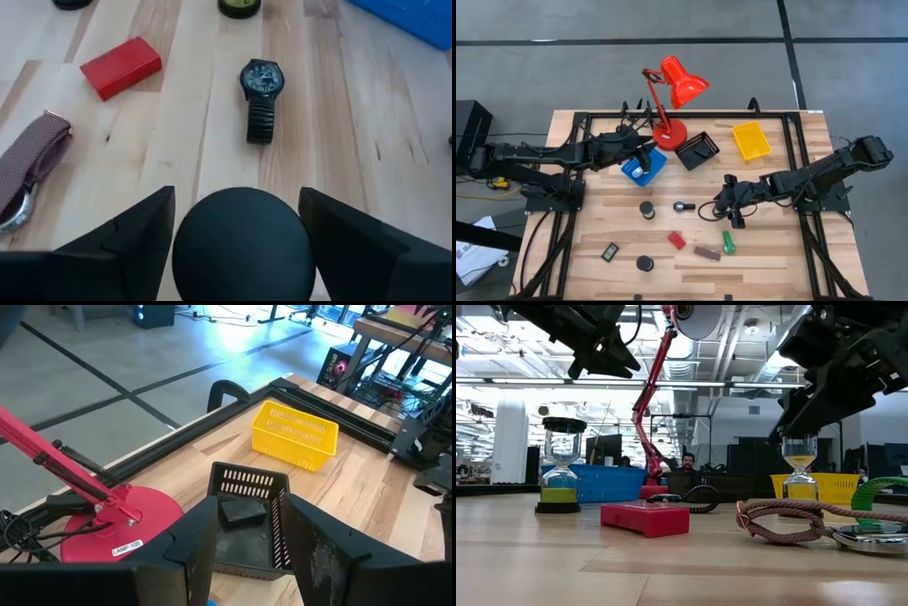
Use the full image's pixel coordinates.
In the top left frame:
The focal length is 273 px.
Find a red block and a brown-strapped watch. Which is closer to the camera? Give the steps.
Red block: at (121, 66), depth ≈ 23.1 cm
Brown-strapped watch: at (16, 175), depth ≈ 18.0 cm
Depths: 18.0 < 23.1
Closer: brown-strapped watch
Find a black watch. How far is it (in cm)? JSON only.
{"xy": [262, 99], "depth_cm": 21.3}
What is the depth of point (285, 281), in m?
0.075
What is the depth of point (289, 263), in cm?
7.7
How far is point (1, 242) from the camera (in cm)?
18.1
